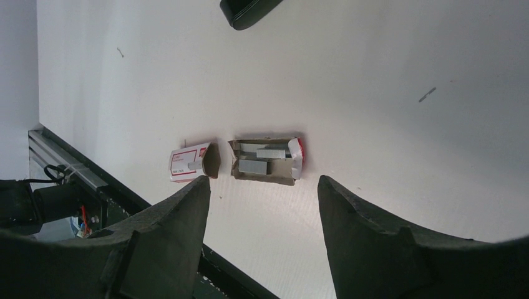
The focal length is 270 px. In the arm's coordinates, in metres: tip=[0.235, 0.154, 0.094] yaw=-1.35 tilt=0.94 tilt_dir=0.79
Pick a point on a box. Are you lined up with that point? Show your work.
Box: at (195, 160)
Where the gripper would land if lowered straight down: (328, 158)
Offset right in the picture: about -0.140 m
Offset up in the picture: about -0.013 m
Picture right, in the arm's axes = (cos(yaw), sin(yaw)) = (cos(-1.35), sin(-1.35)) = (0.219, -0.976)
Picture up, in the arm's axes = (-sin(yaw), cos(yaw)) = (0.976, 0.219)
Move = offset right * picture right + offset up * picture up = -0.140 * (0.219, -0.976) + (-0.013) * (0.976, 0.219) = (-0.043, 0.134) m
Goal = tip + move = (0.235, 0.154) + (-0.043, 0.134) = (0.192, 0.288) m
Distance to move = sqrt((-0.043)^2 + 0.134^2) = 0.141 m
Lined up (within 0.02 m)? 0.141 >= 0.02, so no
